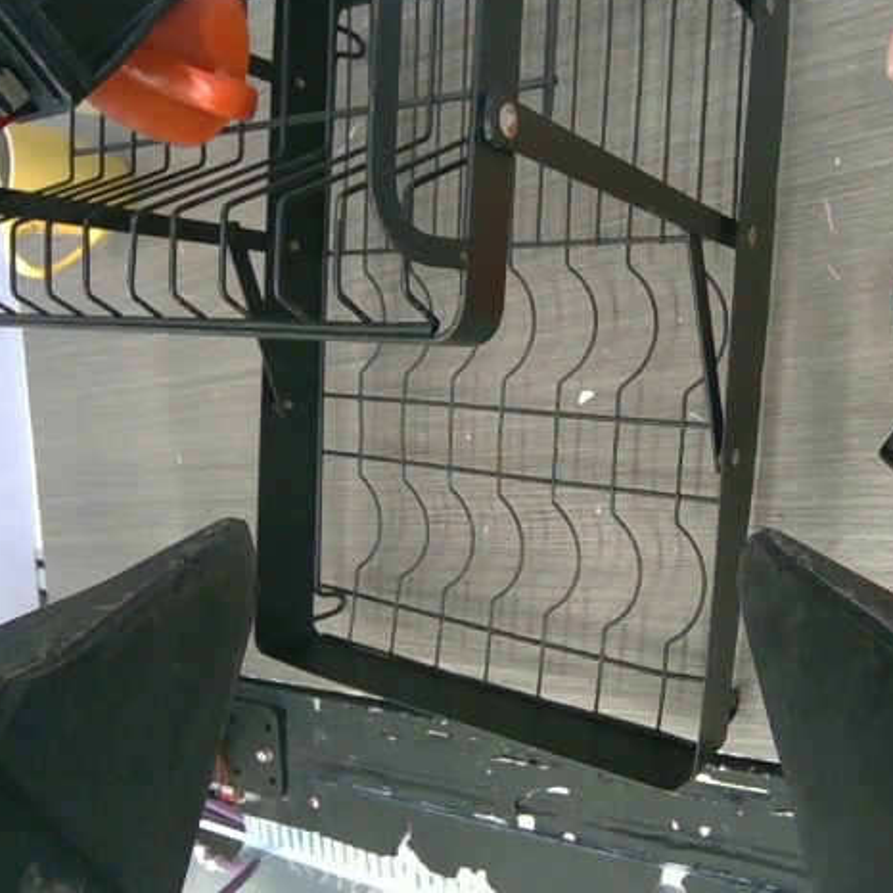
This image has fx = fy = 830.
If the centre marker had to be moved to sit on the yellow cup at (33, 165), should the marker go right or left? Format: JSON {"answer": "left"}
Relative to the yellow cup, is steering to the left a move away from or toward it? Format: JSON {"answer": "toward"}
